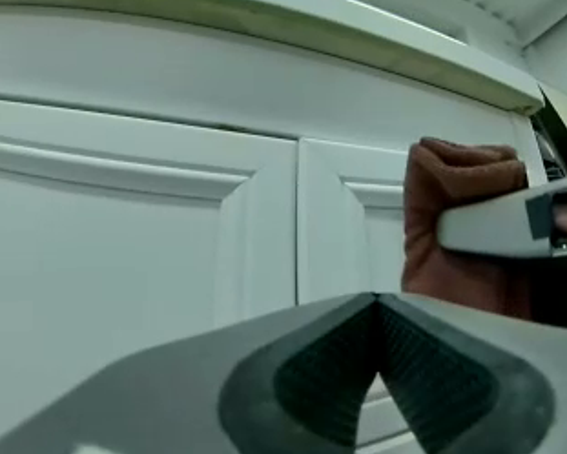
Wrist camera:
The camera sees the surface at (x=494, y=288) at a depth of 5 in.
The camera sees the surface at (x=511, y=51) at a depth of 66 in.
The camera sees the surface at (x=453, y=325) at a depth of 3 in.
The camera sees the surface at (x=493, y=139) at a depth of 10 in.
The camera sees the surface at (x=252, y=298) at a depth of 7 in.
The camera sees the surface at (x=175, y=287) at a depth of 7 in.
